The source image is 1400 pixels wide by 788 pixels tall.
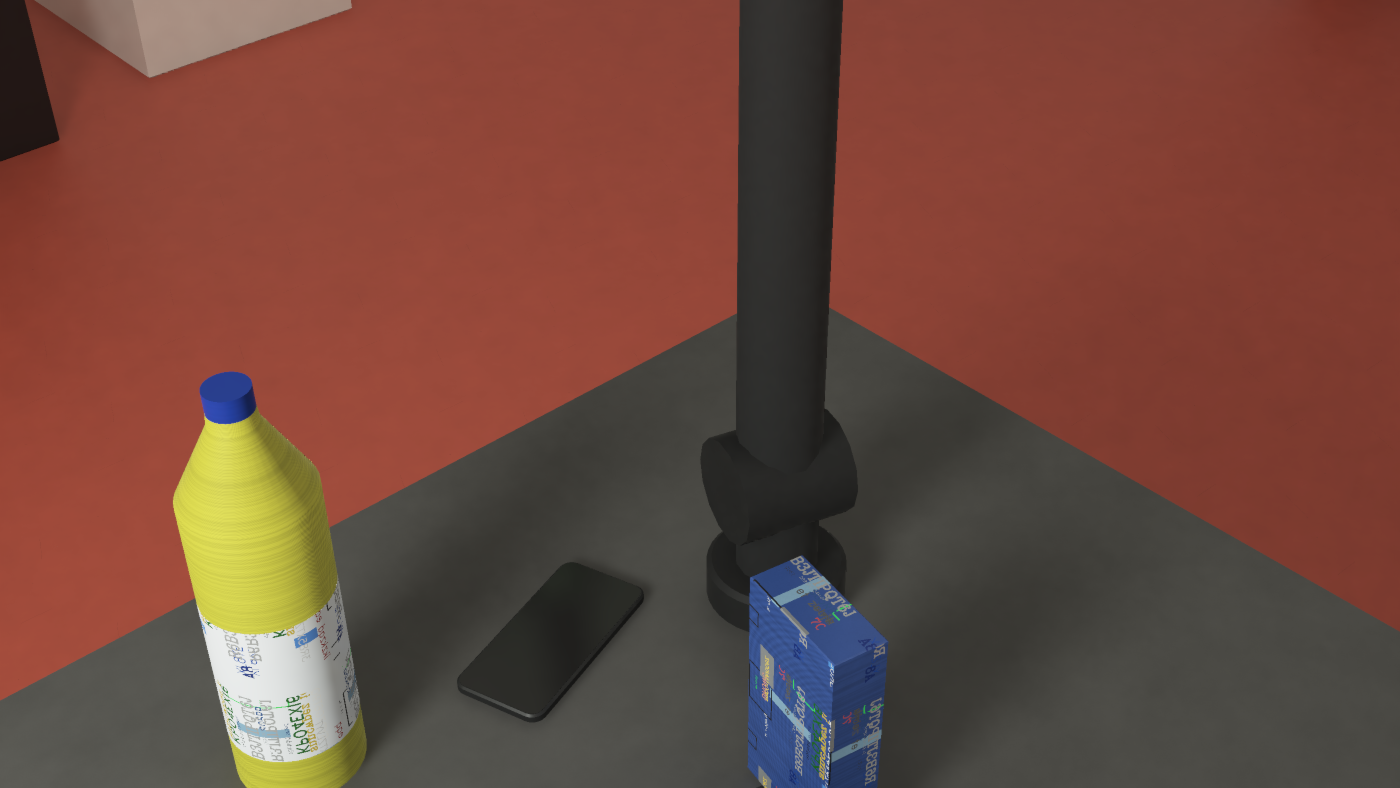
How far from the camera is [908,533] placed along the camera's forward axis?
1.392 metres

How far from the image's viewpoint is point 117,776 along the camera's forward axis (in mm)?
1199

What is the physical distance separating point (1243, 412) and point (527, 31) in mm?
1684

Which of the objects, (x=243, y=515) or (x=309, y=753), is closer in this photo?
(x=243, y=515)

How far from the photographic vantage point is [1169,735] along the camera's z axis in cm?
122.1

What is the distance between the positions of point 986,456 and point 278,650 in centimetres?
62.9

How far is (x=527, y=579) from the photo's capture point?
1.353 meters

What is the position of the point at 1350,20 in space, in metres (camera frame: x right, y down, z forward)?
(1.298, -0.745, 3.543)

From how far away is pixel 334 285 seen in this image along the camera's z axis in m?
2.797

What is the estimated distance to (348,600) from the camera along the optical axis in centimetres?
133.6

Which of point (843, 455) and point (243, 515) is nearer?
point (243, 515)

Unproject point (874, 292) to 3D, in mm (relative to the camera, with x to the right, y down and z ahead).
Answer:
(272, -158, 2768)

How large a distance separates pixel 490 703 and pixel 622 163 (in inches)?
77.11

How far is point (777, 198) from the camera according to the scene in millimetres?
1101

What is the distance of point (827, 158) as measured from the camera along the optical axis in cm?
109.7

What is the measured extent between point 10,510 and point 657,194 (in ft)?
3.860

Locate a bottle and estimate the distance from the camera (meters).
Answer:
[269, 597], 1.072 meters

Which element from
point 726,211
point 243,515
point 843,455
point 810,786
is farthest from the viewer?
point 726,211
